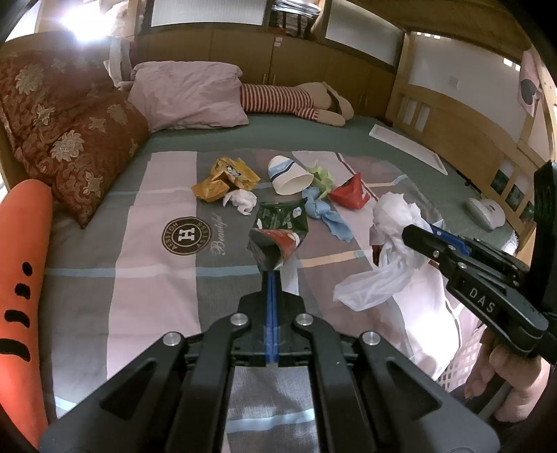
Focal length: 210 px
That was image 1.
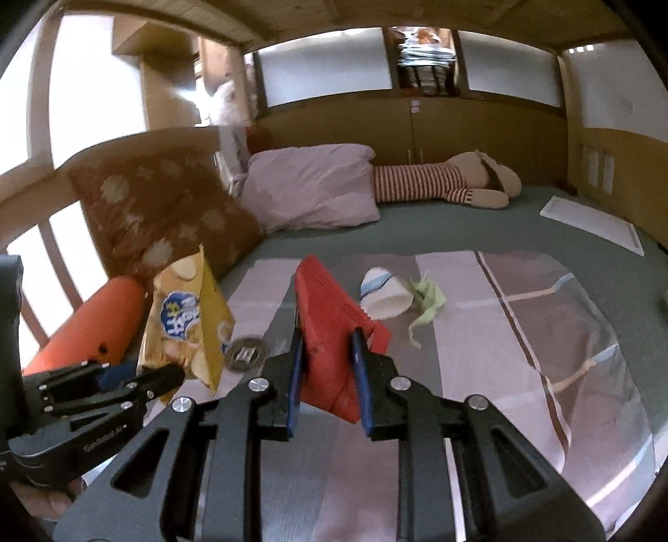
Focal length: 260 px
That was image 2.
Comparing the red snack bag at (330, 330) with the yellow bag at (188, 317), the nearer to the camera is the red snack bag.
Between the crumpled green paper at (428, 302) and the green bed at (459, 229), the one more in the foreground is the crumpled green paper.
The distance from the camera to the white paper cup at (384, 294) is 41 centimeters.
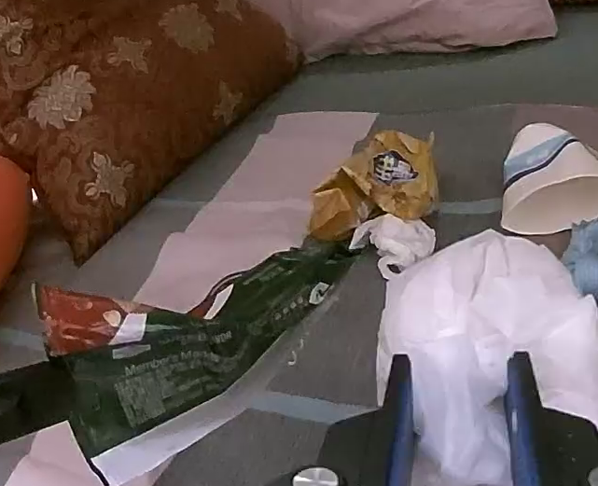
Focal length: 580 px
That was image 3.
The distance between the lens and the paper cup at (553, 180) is 37 centimeters.
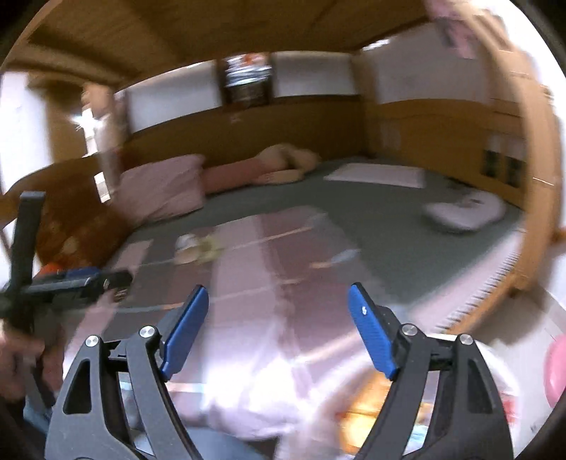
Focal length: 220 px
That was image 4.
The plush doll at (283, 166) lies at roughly 119 centimeters from the camera.
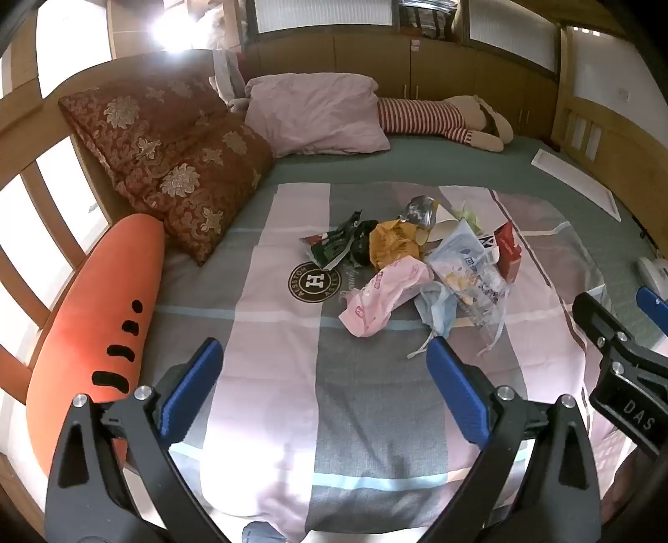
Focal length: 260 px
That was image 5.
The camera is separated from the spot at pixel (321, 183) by 62 centimeters.
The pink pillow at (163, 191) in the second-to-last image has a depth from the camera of 96 centimeters.
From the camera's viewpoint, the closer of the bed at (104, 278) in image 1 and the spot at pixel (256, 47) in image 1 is the bed at (104, 278) in image 1.
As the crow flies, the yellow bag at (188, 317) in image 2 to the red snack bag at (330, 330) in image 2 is 13 centimeters.
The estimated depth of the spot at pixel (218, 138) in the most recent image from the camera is 48 centimeters.
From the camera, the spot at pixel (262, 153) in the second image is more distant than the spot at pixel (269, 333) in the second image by 54 centimeters.
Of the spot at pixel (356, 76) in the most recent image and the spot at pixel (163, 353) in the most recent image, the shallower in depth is the spot at pixel (163, 353) in the most recent image.
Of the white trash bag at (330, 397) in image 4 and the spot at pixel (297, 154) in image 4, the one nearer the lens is the white trash bag at (330, 397) in image 4.
